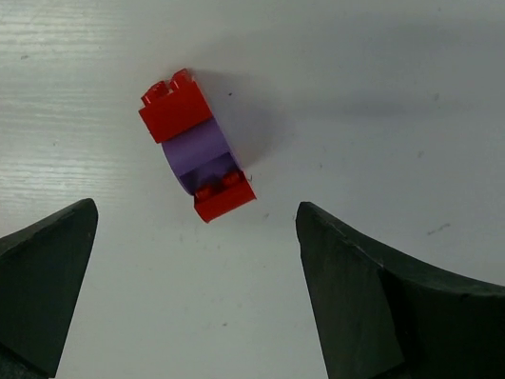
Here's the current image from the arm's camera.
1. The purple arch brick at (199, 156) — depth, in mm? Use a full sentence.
Seen from the camera, the purple arch brick at (199, 156) lies at a depth of 186 millimetres.
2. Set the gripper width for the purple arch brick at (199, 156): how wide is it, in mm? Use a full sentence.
Side to side, the width of the purple arch brick at (199, 156) is about 30 millimetres.
